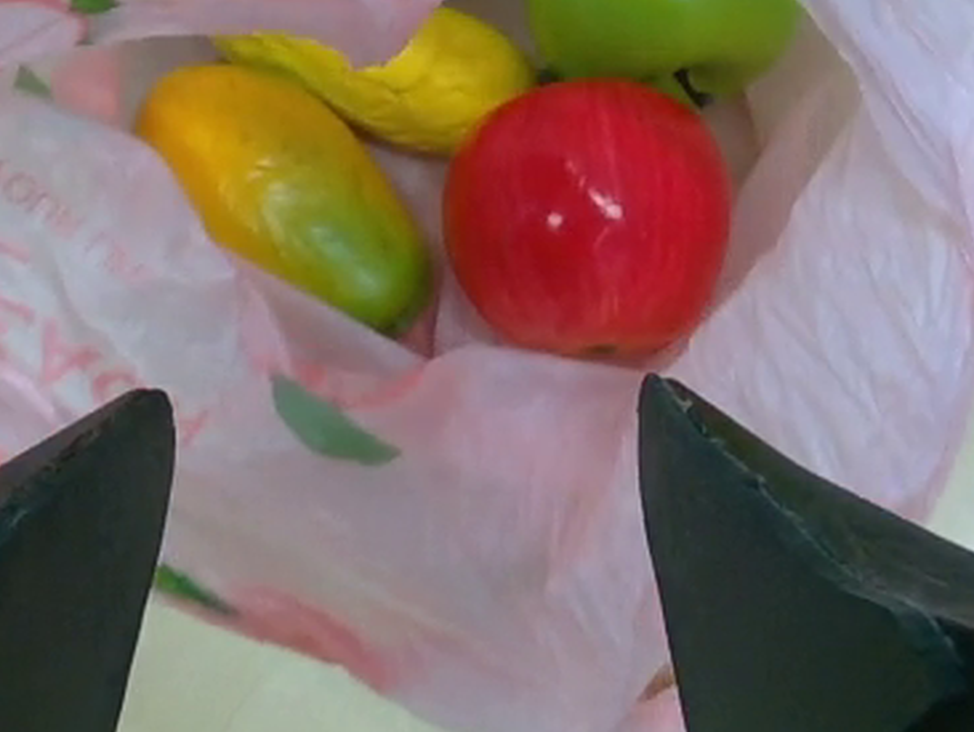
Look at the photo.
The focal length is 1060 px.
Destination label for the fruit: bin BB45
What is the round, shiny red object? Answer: A red apple, possibly artificial
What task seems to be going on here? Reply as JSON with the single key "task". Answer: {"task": "picking fruit out of a plastic bag or putting fruit into it"}
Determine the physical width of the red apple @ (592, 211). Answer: 7.7 centimetres
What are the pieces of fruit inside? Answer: A thin, pinkish plastic bag
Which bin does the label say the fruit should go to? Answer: The label says the fruit should go to bin BB45.
